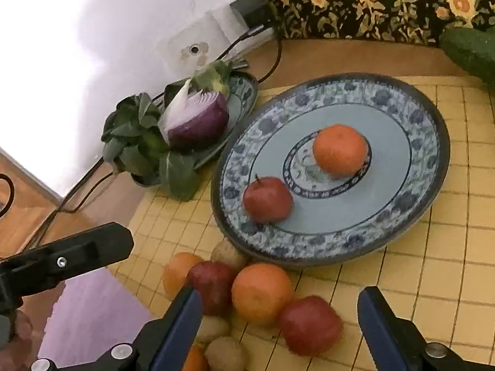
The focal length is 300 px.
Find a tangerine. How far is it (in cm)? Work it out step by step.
Location: (339, 148)
Opposite edges: (319, 130), (360, 171)
Apparent span = sqrt((360 - 319)^2 + (171 - 130)^2) = 58 px
Physical span ≈ 3.7 cm
Distance from the camera = focal length * physical span / apparent span = 300 * 3.7 / 58 = 19.1 cm
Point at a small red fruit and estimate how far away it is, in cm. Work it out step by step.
Location: (267, 199)
Opposite edges: (256, 179), (278, 222)
Apparent span = sqrt((278 - 256)^2 + (222 - 179)^2) = 48 px
Physical span ≈ 3.1 cm
Distance from the camera = focal length * physical span / apparent span = 300 * 3.1 / 48 = 19.4 cm
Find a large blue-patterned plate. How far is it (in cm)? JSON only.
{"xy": [378, 92], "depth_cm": 22.0}
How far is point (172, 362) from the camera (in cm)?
7.8
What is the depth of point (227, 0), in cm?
34.1
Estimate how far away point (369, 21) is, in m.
0.275
